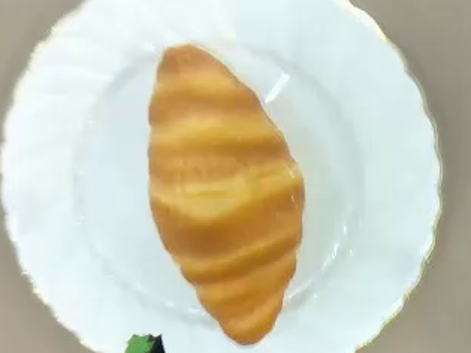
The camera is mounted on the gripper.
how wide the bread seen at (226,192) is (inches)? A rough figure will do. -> ~3 in
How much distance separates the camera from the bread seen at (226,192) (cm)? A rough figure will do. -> ~22 cm
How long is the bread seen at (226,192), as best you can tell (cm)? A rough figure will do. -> ~13 cm
